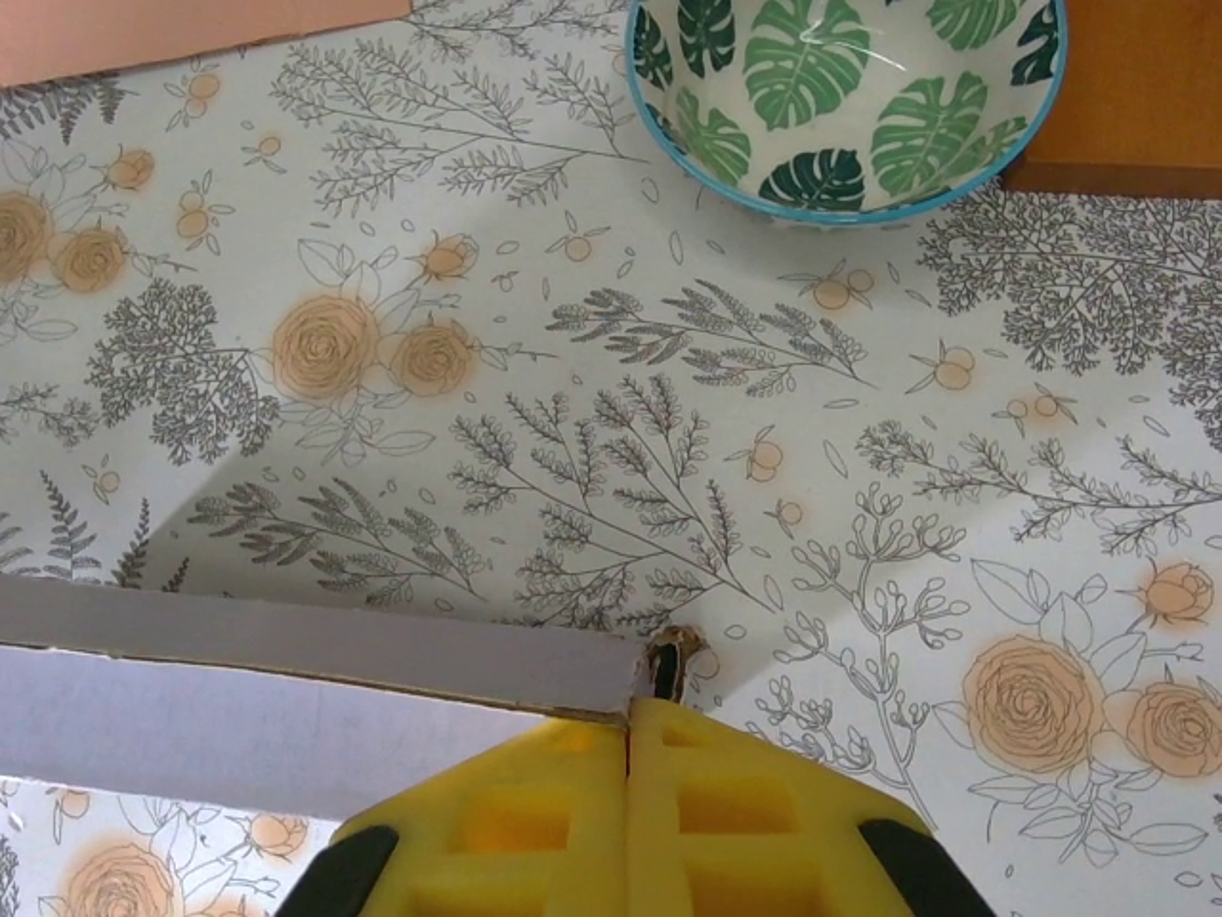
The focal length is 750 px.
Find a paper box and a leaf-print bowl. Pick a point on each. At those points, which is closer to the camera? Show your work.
Paper box: at (222, 702), depth ≈ 9.9 cm
Leaf-print bowl: at (833, 113), depth ≈ 25.6 cm
Comparison: 9.9 < 25.6
Answer: paper box
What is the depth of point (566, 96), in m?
0.280
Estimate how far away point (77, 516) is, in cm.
26.5
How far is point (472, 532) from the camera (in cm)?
24.9
